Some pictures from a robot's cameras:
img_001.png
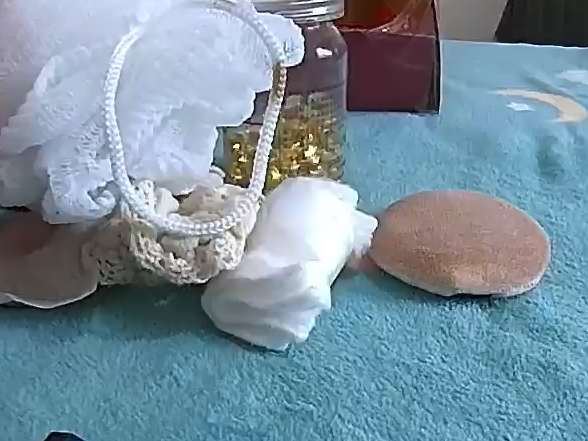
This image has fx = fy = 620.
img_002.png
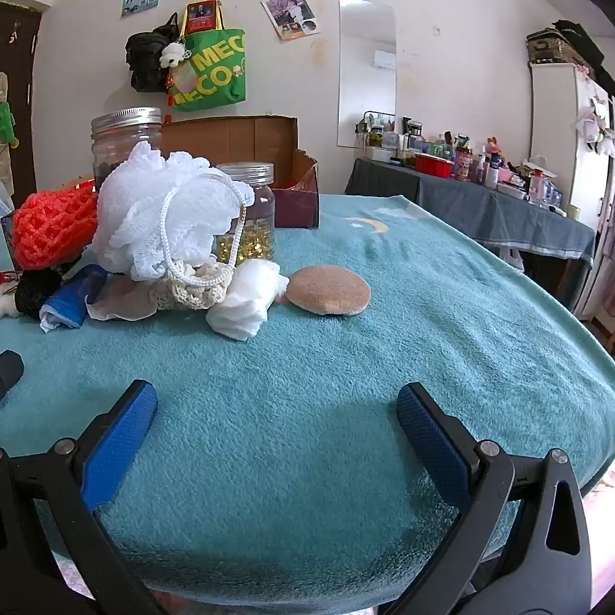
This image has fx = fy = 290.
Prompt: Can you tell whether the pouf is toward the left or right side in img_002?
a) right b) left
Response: b

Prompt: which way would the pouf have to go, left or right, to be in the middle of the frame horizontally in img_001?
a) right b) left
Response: a

